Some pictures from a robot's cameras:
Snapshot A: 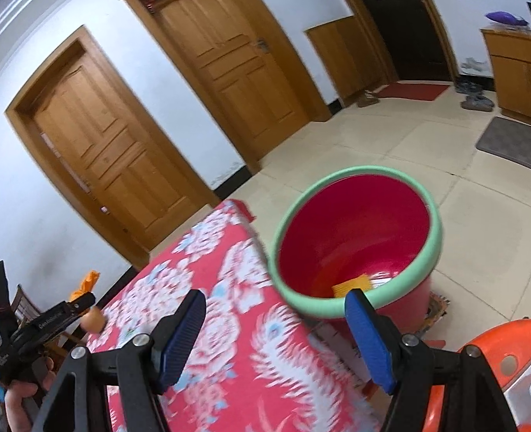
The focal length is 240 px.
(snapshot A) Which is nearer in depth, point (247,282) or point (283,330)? point (283,330)
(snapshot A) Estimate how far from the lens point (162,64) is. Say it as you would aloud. one hundred forty-three centimetres
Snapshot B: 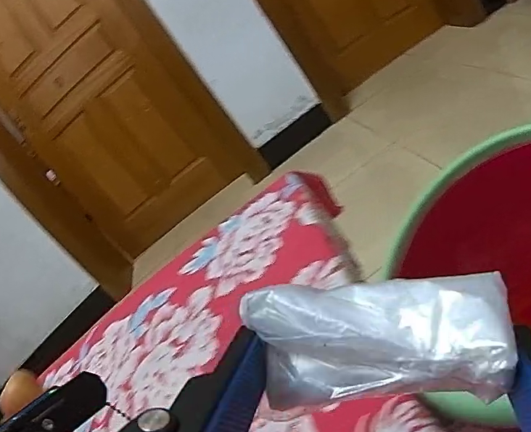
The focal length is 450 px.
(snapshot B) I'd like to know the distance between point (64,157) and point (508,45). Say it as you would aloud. two hundred eleven centimetres
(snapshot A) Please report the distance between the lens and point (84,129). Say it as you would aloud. one hundred fifty-three centimetres
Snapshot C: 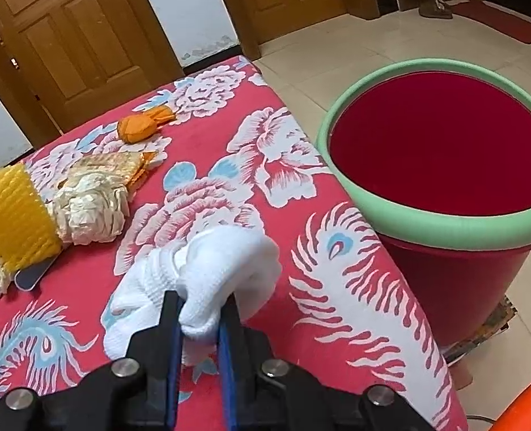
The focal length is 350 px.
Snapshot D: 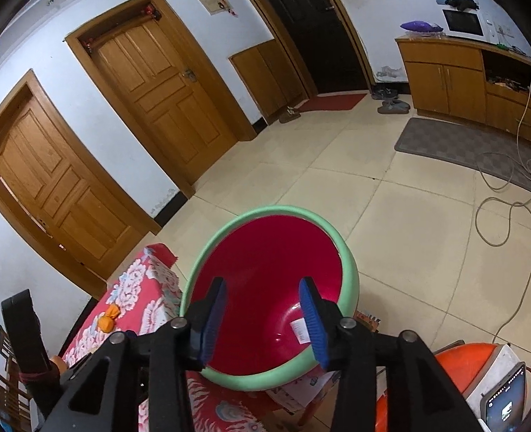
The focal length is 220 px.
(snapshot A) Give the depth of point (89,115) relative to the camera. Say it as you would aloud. one hundred forty-nine centimetres
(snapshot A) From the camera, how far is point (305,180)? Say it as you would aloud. one hundred fifty-four centimetres
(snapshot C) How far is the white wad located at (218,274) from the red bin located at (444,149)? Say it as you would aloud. thirty-seven centimetres
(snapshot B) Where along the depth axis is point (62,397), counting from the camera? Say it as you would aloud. seventeen centimetres
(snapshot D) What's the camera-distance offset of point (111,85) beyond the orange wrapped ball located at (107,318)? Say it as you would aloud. eighty-nine centimetres
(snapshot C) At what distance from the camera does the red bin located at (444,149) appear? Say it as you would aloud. thirty-eight centimetres
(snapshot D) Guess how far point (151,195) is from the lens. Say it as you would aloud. one hundred sixty-eight centimetres
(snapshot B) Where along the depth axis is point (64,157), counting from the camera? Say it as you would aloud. two hundred five centimetres
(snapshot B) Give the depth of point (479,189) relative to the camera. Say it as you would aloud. thirty-five centimetres
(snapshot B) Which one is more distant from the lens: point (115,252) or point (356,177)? point (115,252)
